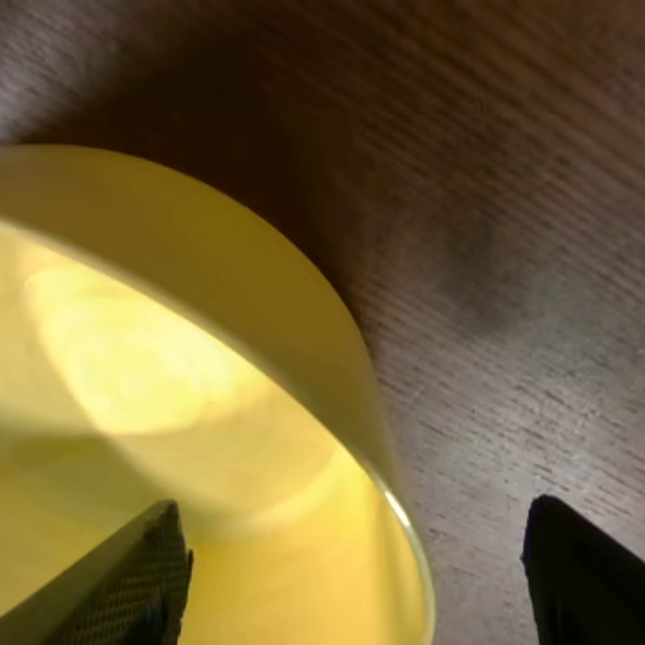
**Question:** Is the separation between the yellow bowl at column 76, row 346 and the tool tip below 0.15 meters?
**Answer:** yep

